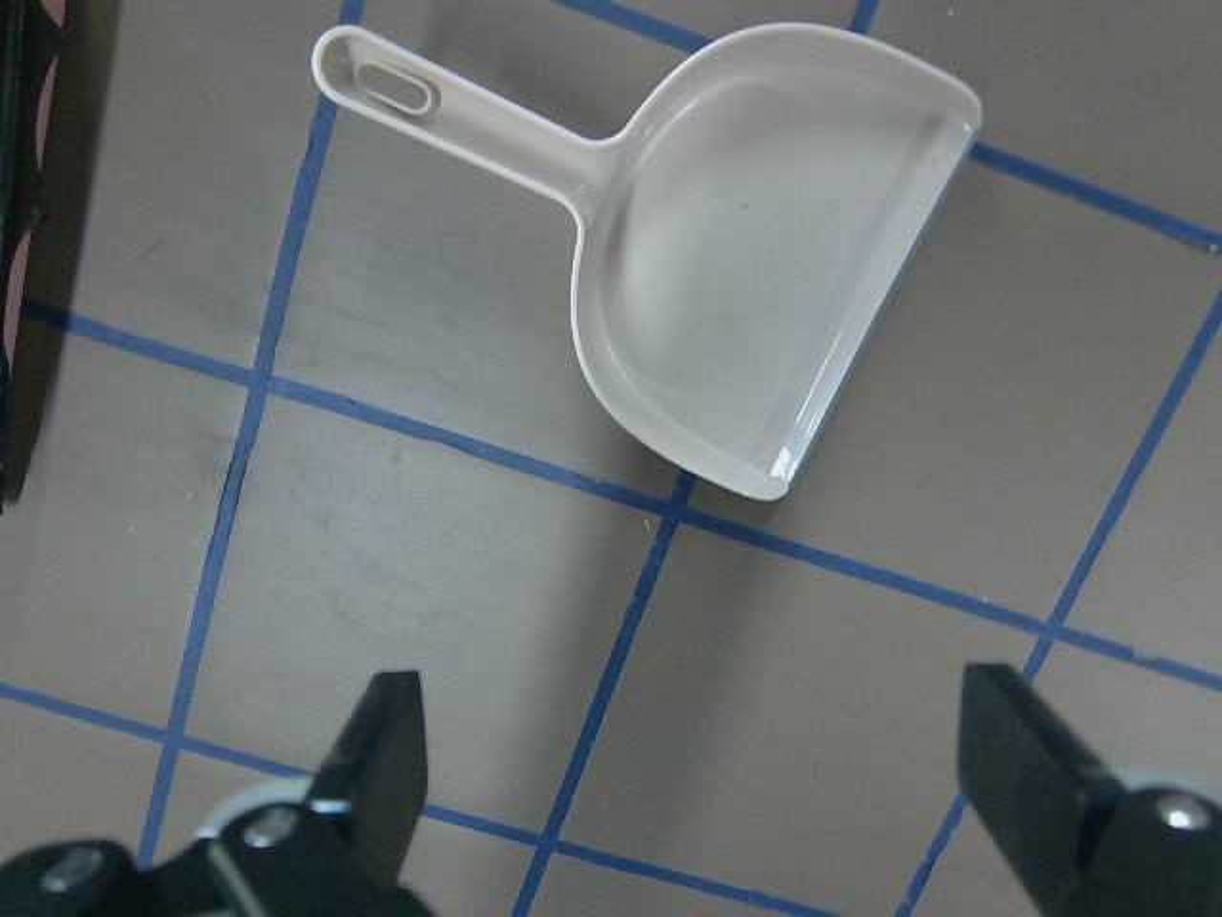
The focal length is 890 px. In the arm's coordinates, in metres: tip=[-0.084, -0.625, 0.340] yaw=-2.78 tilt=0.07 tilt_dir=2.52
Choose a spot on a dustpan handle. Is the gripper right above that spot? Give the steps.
Dustpan handle: at (367, 75)
Spot straight below the gripper: (638, 367)
Error right in the picture ~ -0.122 m
Error up in the picture ~ 0.144 m
Picture right, in the arm's axes = (cos(yaw), sin(yaw)) = (cos(-2.78), sin(-2.78)) = (-0.935, -0.354)
Picture up, in the arm's axes = (-sin(yaw), cos(yaw)) = (0.354, -0.935)
Move = error right * picture right + error up * picture up = -0.122 * (-0.935, -0.354) + 0.144 * (0.354, -0.935) = (0.165, -0.091) m
Goal = tip + move = (-0.084, -0.625) + (0.165, -0.091) = (0.081, -0.716) m
Distance to move = sqrt(0.165**2 + (-0.091)**2) = 0.188 m
Lined up (within 0.02 m)? 0.188 >= 0.02, so no
